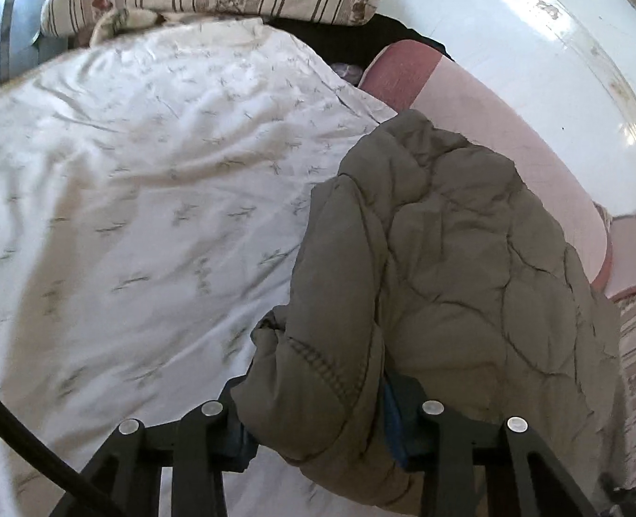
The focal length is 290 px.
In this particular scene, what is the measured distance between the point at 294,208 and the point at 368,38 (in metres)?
0.476

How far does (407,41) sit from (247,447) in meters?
0.688

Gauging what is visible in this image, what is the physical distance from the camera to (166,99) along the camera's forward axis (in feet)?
0.895

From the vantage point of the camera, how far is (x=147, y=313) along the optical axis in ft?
0.484

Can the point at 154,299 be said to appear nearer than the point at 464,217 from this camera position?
Yes

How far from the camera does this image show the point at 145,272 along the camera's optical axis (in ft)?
0.527

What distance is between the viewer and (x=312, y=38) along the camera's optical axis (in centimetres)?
45.0

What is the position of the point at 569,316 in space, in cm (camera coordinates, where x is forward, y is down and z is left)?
(15.4, 4.0, -19.2)

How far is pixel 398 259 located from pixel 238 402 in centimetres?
10.3

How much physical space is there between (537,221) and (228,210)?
260 millimetres

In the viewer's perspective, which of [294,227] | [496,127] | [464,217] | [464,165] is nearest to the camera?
[464,217]

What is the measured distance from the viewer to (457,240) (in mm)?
165

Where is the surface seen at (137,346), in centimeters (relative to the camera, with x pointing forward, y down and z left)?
(13.4, 4.7, 10.2)

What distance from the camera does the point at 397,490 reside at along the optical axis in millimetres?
79

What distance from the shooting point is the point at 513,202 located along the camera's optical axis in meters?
0.197

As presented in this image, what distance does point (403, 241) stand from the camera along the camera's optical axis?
0.149m

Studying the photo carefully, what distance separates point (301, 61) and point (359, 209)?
1.442 ft

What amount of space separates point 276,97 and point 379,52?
0.291 m

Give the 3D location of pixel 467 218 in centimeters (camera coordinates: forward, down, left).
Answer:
(17.8, -2.9, -10.2)

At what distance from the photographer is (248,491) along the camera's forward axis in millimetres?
104

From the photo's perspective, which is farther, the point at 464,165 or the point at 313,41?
the point at 313,41

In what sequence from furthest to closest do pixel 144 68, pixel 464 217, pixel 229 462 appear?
pixel 144 68 > pixel 464 217 > pixel 229 462

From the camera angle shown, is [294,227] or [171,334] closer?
[171,334]
